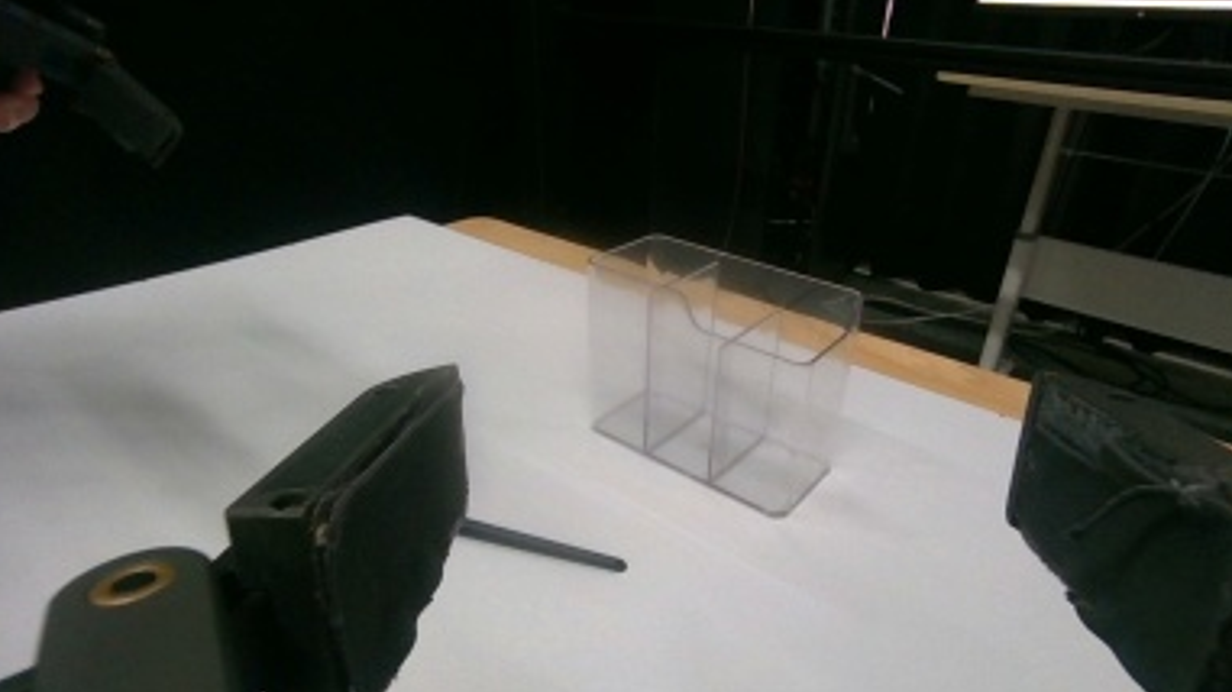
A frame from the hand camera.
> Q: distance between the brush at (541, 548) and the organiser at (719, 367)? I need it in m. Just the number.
0.115
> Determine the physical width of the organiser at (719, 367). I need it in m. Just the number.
0.133
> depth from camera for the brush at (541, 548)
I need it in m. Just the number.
0.315
